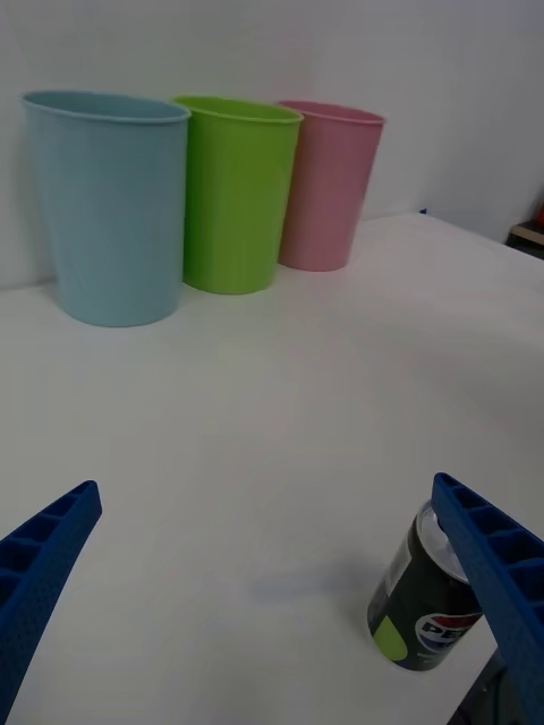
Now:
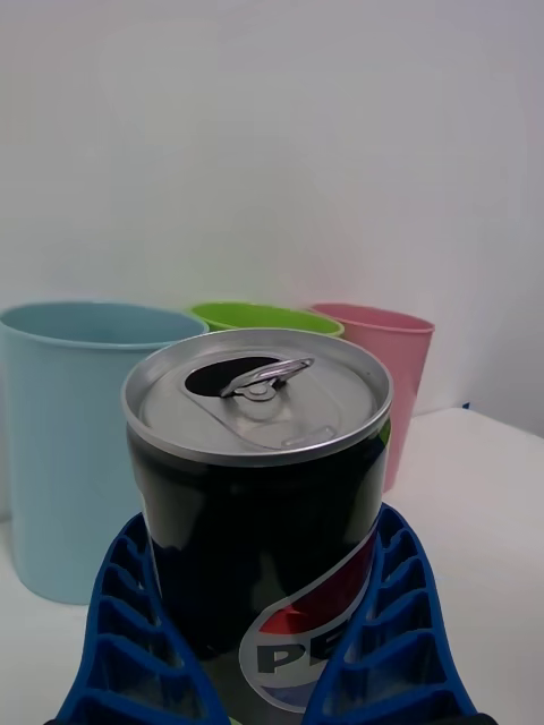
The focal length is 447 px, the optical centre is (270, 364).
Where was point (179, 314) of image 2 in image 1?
[163, 101]
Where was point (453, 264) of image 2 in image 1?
[418, 60]
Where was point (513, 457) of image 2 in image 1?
[451, 249]
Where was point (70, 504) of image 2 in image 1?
[100, 249]
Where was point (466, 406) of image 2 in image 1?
[423, 211]
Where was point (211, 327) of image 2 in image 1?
[193, 112]
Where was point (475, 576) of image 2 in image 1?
[395, 316]
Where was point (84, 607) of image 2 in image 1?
[117, 328]
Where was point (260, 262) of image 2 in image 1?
[230, 53]
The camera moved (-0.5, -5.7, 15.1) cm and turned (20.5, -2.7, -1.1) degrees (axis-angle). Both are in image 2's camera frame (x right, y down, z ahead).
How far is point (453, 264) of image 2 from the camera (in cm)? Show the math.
Same point in image 1: (418, 60)
Lens distortion: small
Corrected for the turn = (418, 60) rotated by (-20.5, 2.7, 1.1) degrees = (421, 255)
Disparity in x = 421 - 453 = -32 px
Pixels from centre = 421 - 270 = 151 px
Depth = (focal length * move right - pixels from centre * move ahead) / disparity = (447 * (-0.5) - 151 * 15.1) / (-32) = (-223.5 - 2280.1) / (-32) = -2503.6 / (-32) = 78.2 cm
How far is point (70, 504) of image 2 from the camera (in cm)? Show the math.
Same point in image 1: (100, 249)
Lens distortion: small
Corrected for the turn = (100, 249) rotated by (-20.5, 2.7, 1.1) degrees = (129, 409)
Disparity in y = 409 - 504 = -95 px
Pixels from centre = 409 - 364 = 45 px
Depth = (focal length * move down - pixels from centre * move ahead) / disparity = (447 * (-5.7) - 45 * 15.1) / (-95) = (-2547.9 - 679.5) / (-95) = -3227.4 / (-95) = 34.0 cm
